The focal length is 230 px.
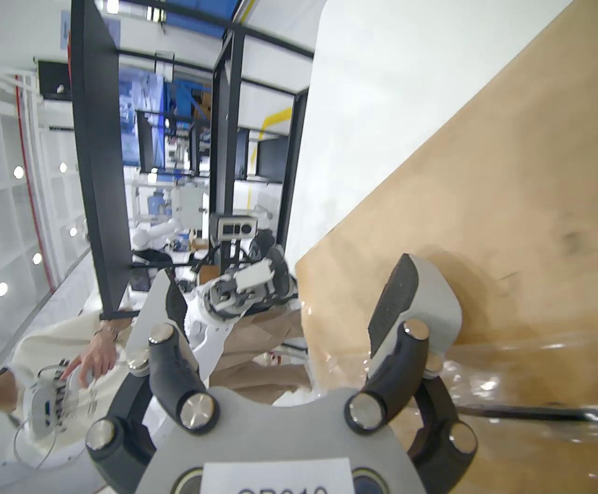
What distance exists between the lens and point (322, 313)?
187 millimetres

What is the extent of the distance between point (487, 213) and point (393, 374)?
0.071 metres

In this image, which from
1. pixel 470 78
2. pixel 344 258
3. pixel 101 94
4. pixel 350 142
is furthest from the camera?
pixel 101 94

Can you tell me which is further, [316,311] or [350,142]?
[350,142]

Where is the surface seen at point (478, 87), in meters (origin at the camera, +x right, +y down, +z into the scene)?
(0.191, -0.165, 0.207)

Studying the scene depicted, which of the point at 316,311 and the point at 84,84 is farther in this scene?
the point at 84,84

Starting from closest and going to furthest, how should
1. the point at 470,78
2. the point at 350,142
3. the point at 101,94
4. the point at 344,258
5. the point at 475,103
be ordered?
the point at 475,103 → the point at 344,258 → the point at 470,78 → the point at 350,142 → the point at 101,94

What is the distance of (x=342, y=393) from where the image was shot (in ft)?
0.211

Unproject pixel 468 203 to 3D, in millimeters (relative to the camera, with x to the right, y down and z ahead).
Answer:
(74, -19, 89)

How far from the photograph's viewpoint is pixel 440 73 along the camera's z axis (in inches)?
9.43

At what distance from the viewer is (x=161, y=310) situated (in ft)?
0.297

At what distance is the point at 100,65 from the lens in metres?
0.516

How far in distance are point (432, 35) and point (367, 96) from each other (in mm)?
113

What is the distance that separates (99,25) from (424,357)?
871mm

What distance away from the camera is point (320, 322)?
0.190 meters

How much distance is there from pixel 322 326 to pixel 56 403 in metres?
0.898

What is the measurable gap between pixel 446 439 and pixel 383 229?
0.312 ft

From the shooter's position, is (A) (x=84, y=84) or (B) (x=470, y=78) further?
(A) (x=84, y=84)

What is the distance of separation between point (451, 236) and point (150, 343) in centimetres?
12.6

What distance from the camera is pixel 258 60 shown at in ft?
7.184

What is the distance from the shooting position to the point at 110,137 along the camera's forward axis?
0.620m

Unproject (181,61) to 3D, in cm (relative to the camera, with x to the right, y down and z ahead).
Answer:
(-38.0, -65.7, 73.6)

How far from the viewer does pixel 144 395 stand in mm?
75
